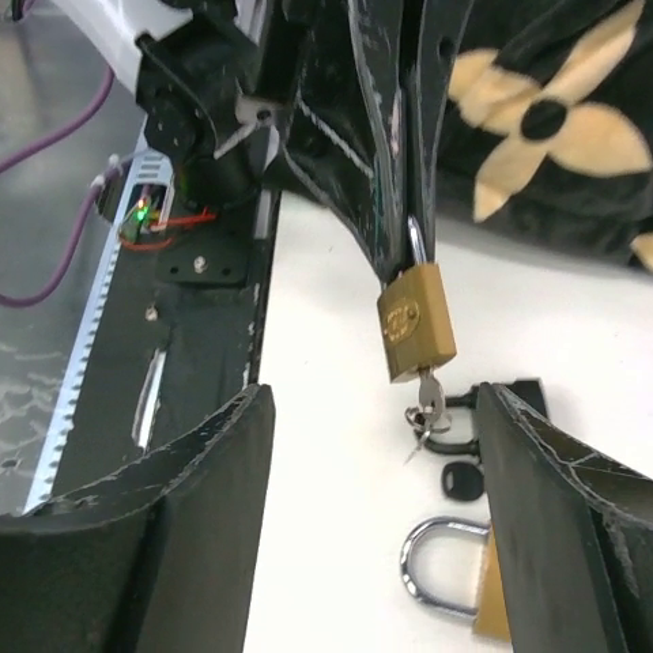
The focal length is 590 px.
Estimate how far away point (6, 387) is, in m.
0.402
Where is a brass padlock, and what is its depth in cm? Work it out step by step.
Position in the image: (412, 299)
Edge pixels: (405, 272), (424, 368)
Span in pixels = sqrt((424 - 405)^2 + (368 - 272)^2) = 98 px
Physical span: about 3.2 cm
Depth = focal length * physical span / span in pixels = 590 * 3.2 / 98 = 19.3 cm
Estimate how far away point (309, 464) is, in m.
0.389
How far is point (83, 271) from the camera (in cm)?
45.7
